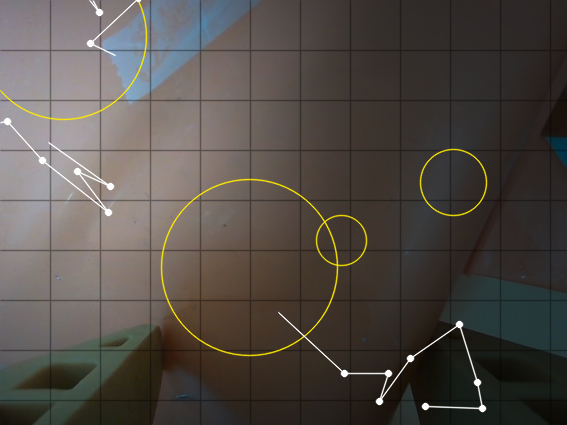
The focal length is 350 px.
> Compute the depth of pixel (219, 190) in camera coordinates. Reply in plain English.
Roughly 8.4 cm from the viewpoint.
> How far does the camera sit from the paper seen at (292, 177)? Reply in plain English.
Around 7.8 cm.
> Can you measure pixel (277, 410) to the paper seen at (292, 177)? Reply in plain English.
Just about 5.5 cm.
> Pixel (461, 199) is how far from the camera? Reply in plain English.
I'd estimate 6.8 cm.
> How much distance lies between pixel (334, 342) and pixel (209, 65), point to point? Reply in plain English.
roughly 7.2 cm
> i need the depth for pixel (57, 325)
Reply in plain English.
It's roughly 10.3 cm from the lens.
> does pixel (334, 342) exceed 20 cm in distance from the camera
No.
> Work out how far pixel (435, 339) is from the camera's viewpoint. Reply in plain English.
7.7 cm from the camera.
